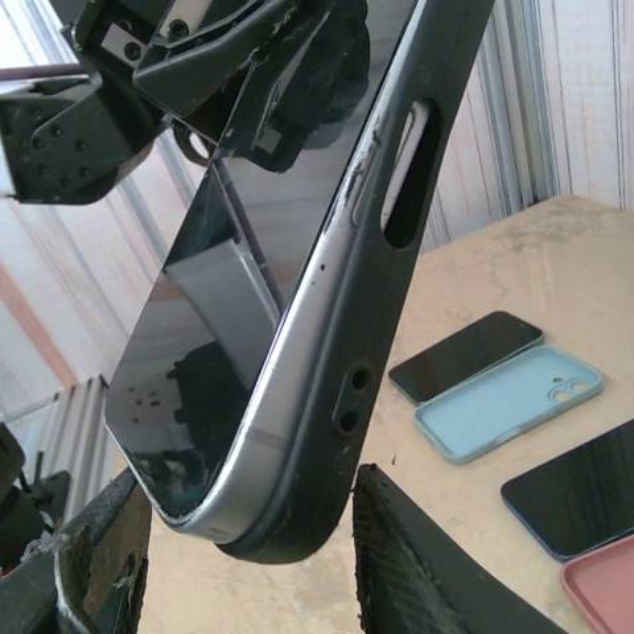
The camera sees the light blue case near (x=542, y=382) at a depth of 46.2 cm.
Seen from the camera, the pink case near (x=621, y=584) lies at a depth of 31.2 cm.
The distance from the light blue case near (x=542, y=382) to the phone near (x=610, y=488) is 12.0 cm.
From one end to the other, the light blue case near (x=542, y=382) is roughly 15.2 cm.
